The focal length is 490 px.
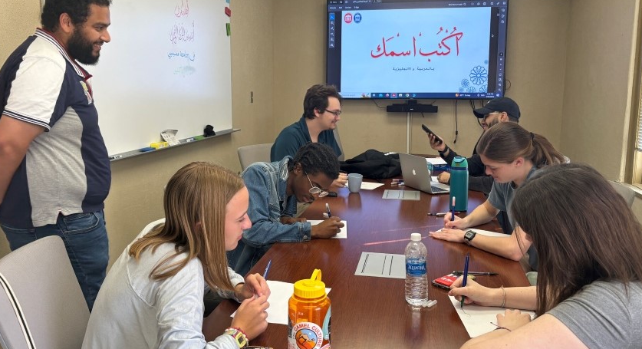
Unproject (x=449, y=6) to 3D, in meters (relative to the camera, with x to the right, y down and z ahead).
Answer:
(1.31, -1.71, 5.01)

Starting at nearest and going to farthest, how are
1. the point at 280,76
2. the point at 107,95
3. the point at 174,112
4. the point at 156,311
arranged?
the point at 156,311 → the point at 107,95 → the point at 174,112 → the point at 280,76

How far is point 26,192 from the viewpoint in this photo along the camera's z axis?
1741 millimetres

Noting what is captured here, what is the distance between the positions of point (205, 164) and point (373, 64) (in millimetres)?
4221

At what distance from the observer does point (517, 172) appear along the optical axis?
1.96 meters

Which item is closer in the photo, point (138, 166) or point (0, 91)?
point (0, 91)

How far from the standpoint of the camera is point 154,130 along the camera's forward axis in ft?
10.3

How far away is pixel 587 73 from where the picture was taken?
4337 millimetres

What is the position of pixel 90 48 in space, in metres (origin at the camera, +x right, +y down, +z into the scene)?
(-0.89, -0.49, 1.89)

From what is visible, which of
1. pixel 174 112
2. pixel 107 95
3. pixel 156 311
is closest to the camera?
pixel 156 311

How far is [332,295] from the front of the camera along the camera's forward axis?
56.0 inches

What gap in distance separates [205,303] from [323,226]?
0.54 meters

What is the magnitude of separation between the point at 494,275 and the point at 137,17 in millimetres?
2428

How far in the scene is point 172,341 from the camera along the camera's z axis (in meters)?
0.98

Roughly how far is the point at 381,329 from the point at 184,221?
55 centimetres

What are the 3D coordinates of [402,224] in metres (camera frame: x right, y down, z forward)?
(0.36, 0.22, 2.21)

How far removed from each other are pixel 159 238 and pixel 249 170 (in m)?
0.88

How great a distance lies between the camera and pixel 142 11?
9.60 feet

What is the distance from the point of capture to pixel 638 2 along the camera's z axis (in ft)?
10.9

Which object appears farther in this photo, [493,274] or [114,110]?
[114,110]

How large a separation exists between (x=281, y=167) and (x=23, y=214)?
0.97 metres

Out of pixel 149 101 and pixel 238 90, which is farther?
pixel 238 90

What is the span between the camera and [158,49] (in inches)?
122
